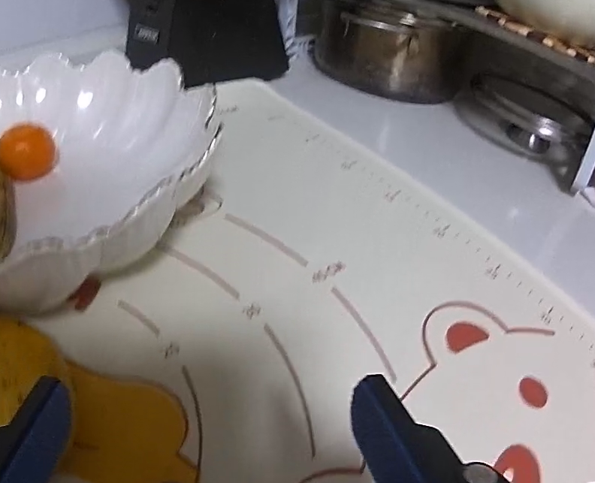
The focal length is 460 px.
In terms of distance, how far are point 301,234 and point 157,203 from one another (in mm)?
122

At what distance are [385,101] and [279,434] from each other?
1.364ft

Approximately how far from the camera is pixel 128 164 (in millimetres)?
320

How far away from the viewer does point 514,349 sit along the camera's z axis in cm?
25.0

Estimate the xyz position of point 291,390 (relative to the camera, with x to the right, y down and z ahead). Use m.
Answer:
(-0.001, 0.070, 0.212)

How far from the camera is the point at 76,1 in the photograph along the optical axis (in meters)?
0.402

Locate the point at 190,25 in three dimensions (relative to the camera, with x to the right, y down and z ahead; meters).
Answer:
(-0.092, -0.203, 0.391)

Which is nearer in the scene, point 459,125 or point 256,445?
point 256,445

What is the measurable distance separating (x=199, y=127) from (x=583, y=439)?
11.69 inches

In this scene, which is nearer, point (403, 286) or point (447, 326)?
point (447, 326)

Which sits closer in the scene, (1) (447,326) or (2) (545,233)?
(1) (447,326)

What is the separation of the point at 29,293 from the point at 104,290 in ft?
0.222

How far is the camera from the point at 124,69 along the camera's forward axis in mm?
339

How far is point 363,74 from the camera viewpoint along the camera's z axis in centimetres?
50.4

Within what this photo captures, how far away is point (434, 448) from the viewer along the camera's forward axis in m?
0.081

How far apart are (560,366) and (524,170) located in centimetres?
25.3

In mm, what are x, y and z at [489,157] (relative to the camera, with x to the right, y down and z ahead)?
(199, -85, 442)

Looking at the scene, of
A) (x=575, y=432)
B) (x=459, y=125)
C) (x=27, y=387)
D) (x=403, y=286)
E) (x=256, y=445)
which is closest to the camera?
(x=27, y=387)

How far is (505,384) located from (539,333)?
0.176ft

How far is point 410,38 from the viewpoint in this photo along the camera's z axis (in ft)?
1.504

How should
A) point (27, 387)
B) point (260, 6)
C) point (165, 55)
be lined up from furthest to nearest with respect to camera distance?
point (260, 6)
point (165, 55)
point (27, 387)

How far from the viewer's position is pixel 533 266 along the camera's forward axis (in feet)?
1.030

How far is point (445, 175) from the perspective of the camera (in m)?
0.394
